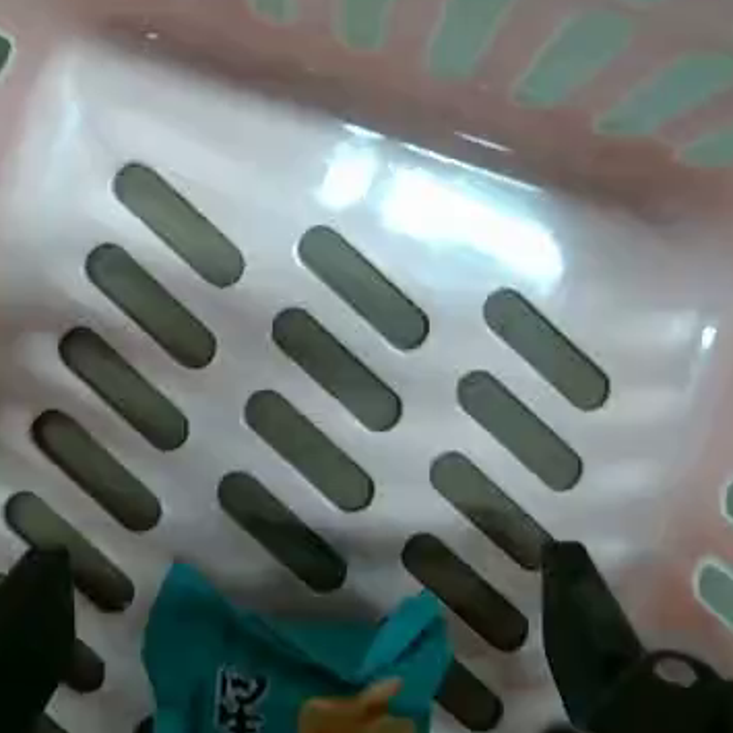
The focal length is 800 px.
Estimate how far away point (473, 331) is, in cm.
17.1
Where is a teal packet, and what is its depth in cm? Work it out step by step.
Location: (296, 670)
Edge pixels: (145, 662), (451, 662)
Apparent size = 451 - 145 = 306 px
Physical size ≈ 5.6 cm
Distance = focal length * physical size / apparent size = 800 * 5.6 / 306 = 14.6 cm
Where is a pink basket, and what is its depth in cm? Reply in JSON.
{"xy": [376, 195], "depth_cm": 16.9}
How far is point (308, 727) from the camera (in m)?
0.132
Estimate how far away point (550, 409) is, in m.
0.171
